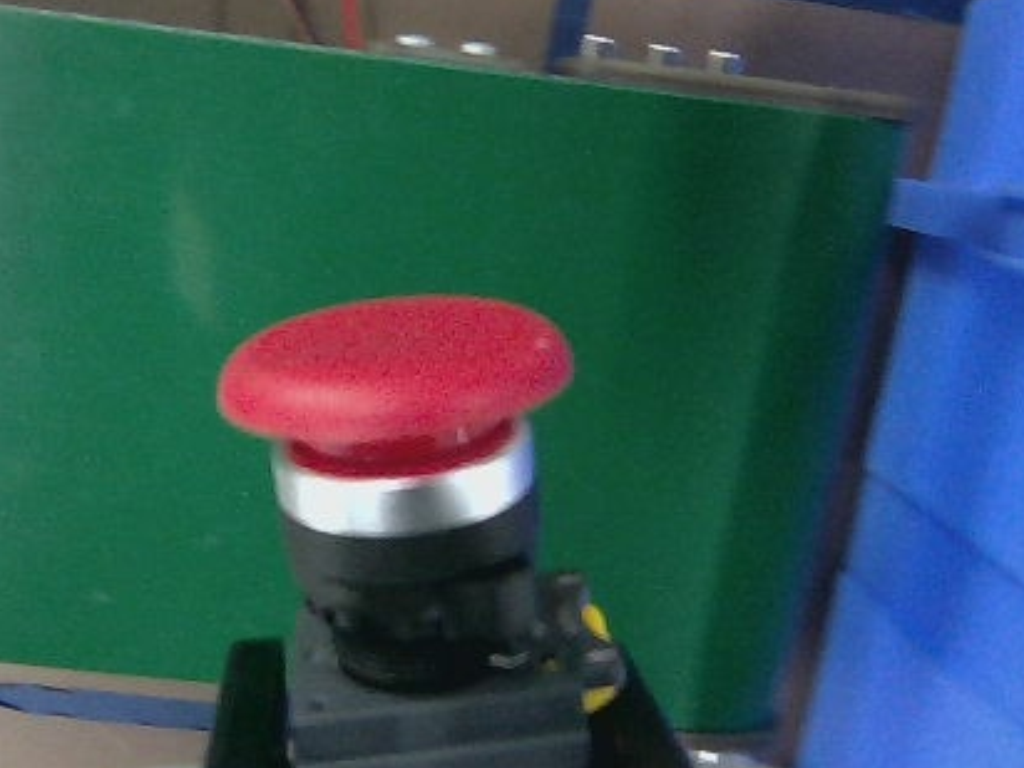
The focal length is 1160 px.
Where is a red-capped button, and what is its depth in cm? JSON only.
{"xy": [403, 386], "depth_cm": 12.9}
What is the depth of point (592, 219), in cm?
25.7
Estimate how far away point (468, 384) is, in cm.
13.0
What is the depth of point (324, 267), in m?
0.256
